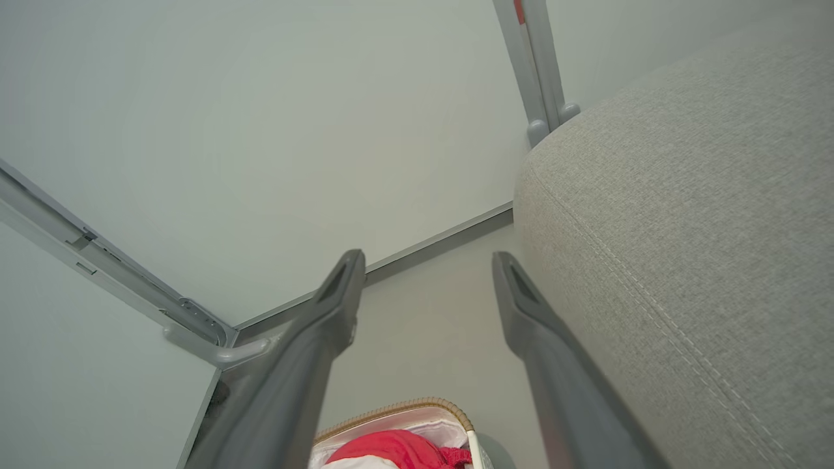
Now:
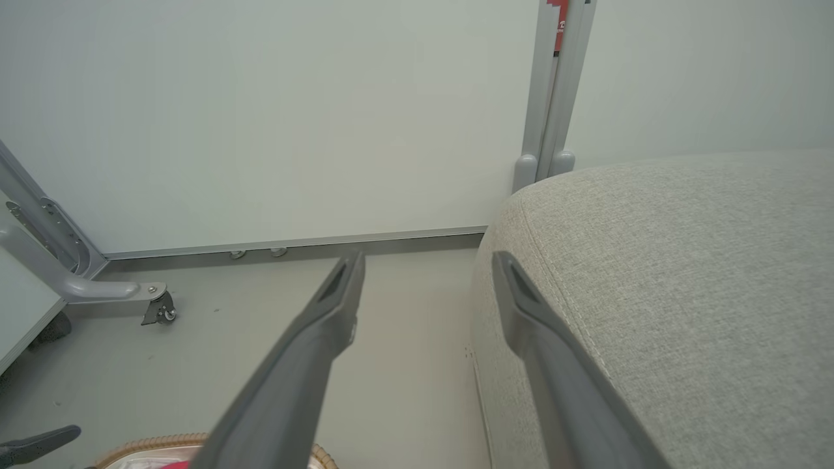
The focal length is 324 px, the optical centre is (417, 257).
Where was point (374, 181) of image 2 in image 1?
[414, 193]
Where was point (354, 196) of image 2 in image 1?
[402, 212]
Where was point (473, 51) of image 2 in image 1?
[454, 59]
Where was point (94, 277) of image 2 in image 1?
[233, 345]
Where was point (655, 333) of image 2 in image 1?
[638, 217]
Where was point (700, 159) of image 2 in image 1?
[668, 68]
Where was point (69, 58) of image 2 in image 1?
[171, 191]
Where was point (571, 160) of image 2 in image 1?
[576, 111]
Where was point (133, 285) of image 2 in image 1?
[264, 340]
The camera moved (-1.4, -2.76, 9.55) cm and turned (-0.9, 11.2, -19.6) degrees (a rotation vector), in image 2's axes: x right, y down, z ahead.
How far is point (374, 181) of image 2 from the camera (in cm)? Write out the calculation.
Same point in image 1: (414, 193)
Lens distortion: small
Corrected for the turn = (414, 193) rotated by (0.9, -11.2, 19.6) degrees = (374, 179)
Disparity in y = 179 - 181 = -2 px, too small to triangulate
Depth by eye ~ 64.5 cm
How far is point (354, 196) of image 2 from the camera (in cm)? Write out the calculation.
Same point in image 1: (402, 212)
Lens distortion: small
Corrected for the turn = (402, 212) rotated by (0.9, -11.2, 19.6) degrees = (356, 192)
Disparity in y = 192 - 196 = -4 px, too small to triangulate
Depth by eye ~ 66.9 cm
